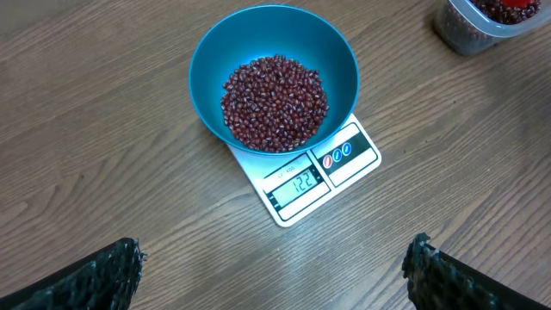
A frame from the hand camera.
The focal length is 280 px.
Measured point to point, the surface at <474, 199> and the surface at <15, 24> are 0.683 metres apart.
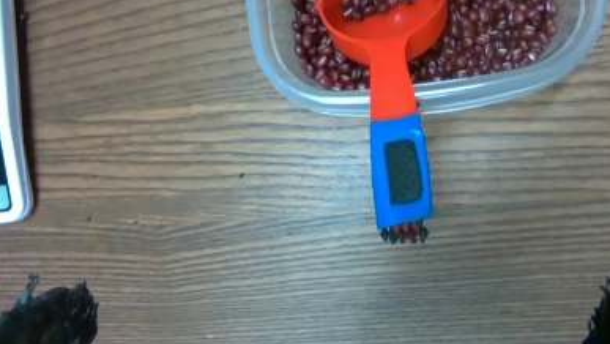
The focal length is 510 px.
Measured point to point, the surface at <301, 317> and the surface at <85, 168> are 0.169 metres apart.
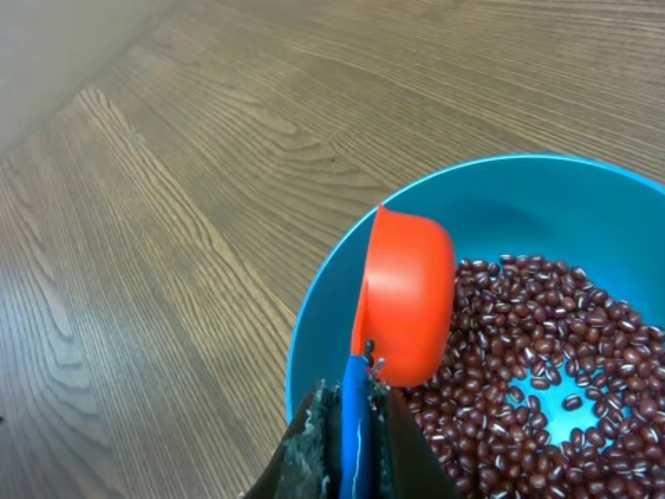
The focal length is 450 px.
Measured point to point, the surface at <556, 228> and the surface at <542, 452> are 0.100 metres apart.
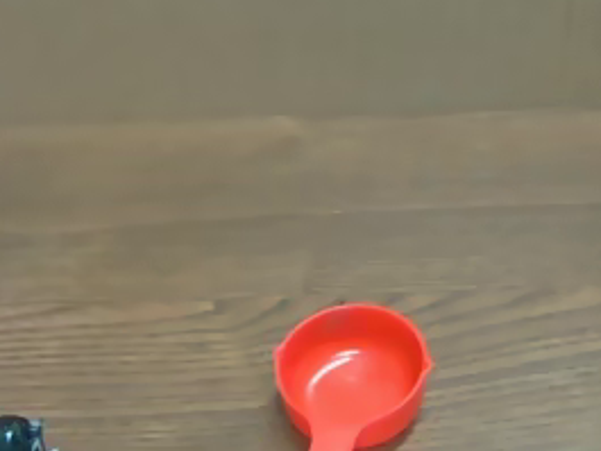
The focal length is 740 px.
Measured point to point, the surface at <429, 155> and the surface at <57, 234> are 0.259 metres apart.
